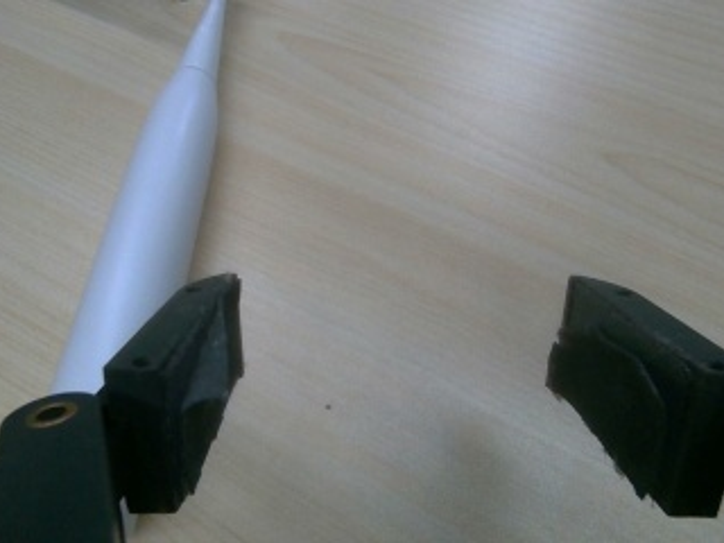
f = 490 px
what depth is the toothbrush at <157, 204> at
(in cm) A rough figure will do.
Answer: Somewhere near 15 cm.
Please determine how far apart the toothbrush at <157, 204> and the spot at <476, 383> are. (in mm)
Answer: Roughly 108 mm.
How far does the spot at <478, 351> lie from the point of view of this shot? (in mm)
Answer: Depth: 148 mm.
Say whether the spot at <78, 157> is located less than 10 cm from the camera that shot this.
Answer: no
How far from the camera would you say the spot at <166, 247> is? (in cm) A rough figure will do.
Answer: Estimated at 14 cm.
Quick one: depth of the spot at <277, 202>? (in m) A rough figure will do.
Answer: Maybe 0.17 m.
